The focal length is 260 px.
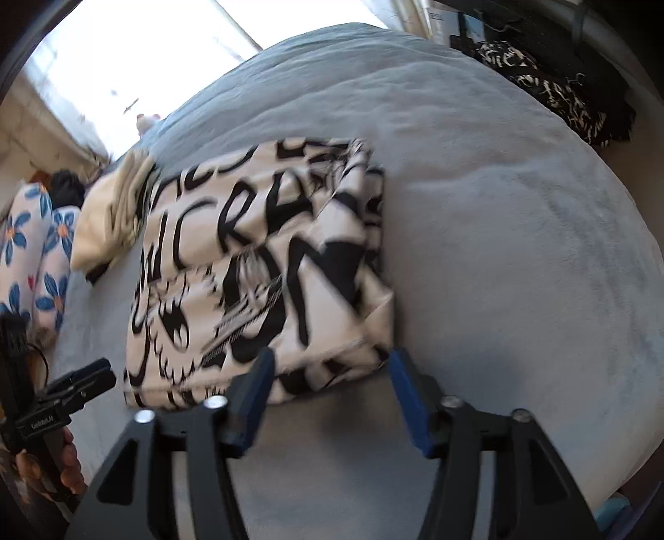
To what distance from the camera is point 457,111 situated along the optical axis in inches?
10.03

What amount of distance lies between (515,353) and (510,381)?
0.068 feet

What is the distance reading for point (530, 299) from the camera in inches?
6.01

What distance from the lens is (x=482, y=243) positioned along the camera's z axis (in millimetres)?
185

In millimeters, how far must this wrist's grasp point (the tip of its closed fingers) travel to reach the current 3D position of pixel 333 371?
19

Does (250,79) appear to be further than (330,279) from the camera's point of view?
Yes

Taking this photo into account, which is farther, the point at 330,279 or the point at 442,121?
the point at 442,121

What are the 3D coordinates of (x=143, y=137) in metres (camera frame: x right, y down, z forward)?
(-0.968, -0.756, 0.852)

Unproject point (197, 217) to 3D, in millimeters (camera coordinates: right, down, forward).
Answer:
(-133, -66, 218)

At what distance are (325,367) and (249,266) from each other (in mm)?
101

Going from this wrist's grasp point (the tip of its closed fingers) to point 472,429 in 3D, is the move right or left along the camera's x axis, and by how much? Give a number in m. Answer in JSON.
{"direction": "right", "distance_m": 0.041}

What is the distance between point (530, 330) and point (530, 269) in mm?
51

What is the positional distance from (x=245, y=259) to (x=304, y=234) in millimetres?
53

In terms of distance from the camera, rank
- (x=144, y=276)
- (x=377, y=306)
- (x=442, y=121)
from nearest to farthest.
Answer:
(x=377, y=306) < (x=144, y=276) < (x=442, y=121)

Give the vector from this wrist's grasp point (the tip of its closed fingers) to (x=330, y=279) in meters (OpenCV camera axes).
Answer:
(-0.003, -0.040, 0.028)

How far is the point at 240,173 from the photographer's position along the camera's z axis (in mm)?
231

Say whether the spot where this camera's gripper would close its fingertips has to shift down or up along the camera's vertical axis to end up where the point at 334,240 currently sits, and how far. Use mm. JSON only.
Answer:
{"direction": "up", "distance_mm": 67}

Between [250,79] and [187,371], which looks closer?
[187,371]

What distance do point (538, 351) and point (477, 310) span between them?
0.061 metres

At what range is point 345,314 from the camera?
0.144m

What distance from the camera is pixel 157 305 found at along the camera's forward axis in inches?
7.77

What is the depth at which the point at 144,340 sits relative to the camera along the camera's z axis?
18.5cm

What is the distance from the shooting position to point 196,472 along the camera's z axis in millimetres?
43

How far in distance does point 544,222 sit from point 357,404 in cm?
23.1

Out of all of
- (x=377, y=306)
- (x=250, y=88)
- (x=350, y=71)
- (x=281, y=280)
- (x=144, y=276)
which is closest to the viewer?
(x=377, y=306)

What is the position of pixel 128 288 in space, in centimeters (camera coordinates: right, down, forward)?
(-37.0, 0.6, 34.8)

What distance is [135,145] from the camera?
842mm
